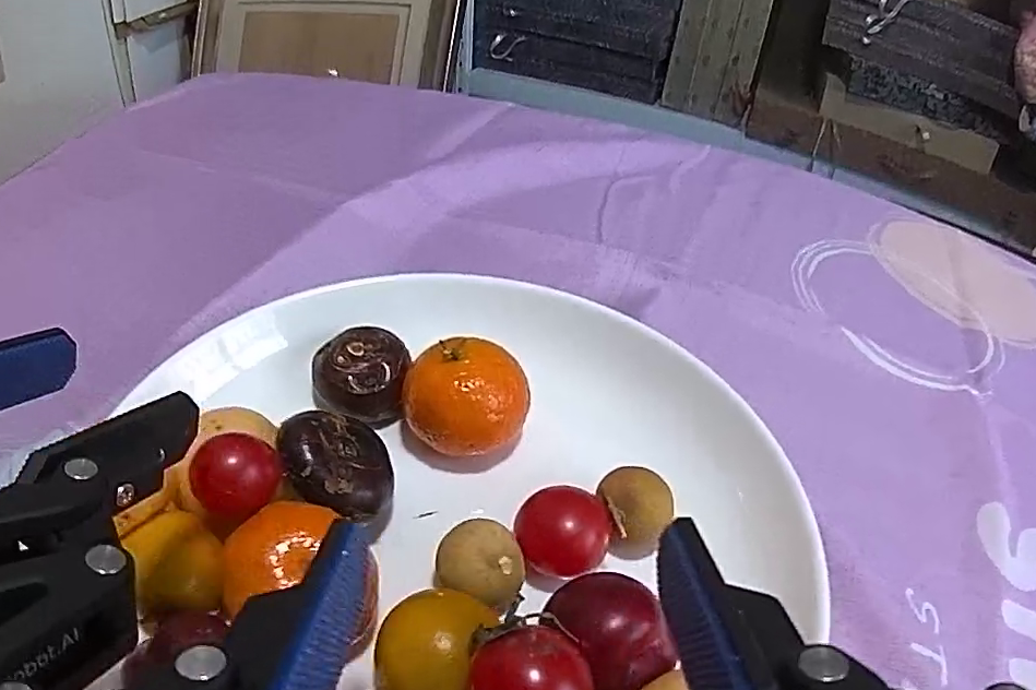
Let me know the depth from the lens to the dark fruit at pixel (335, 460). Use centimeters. 20.9
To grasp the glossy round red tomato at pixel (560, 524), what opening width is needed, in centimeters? 3.0
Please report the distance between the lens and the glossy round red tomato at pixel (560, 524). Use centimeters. 20.7
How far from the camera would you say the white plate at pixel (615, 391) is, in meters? 0.273
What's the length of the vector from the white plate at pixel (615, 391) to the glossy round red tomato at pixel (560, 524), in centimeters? 8.2
